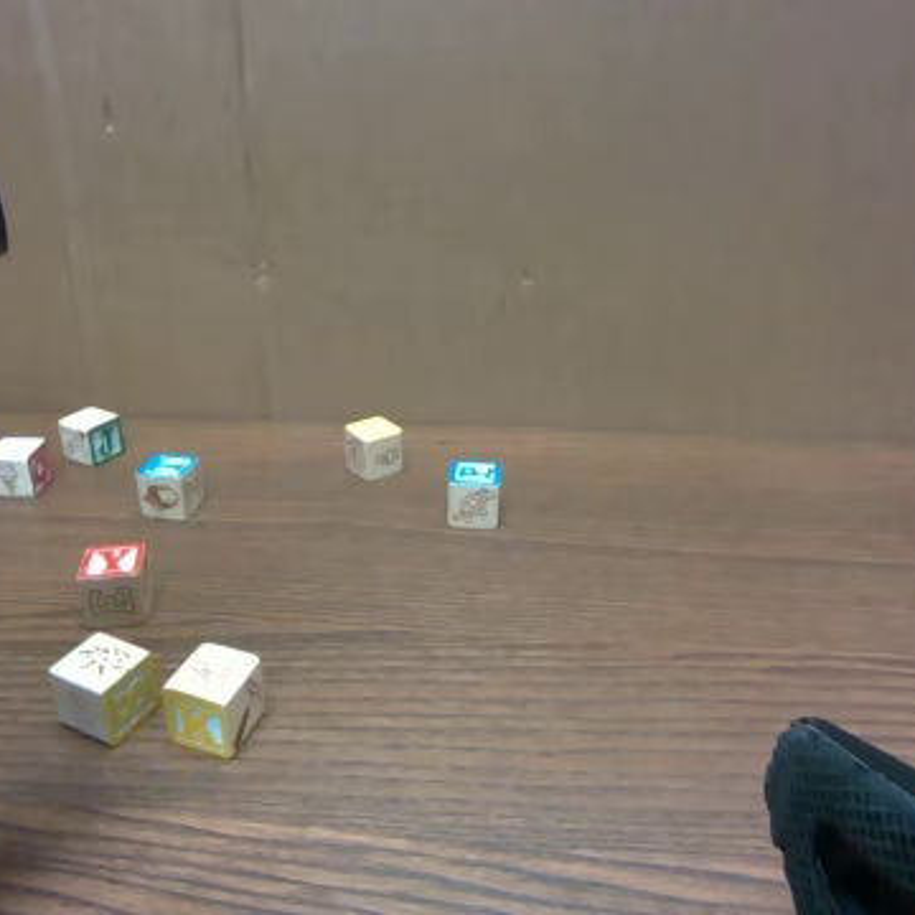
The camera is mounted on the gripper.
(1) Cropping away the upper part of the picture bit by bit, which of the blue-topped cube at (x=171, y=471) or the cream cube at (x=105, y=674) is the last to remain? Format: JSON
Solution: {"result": "the cream cube"}
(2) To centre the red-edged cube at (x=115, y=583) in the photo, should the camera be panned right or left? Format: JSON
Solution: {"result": "left"}
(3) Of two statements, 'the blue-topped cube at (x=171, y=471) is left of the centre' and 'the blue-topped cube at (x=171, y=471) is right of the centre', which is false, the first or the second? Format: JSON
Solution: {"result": "the second"}
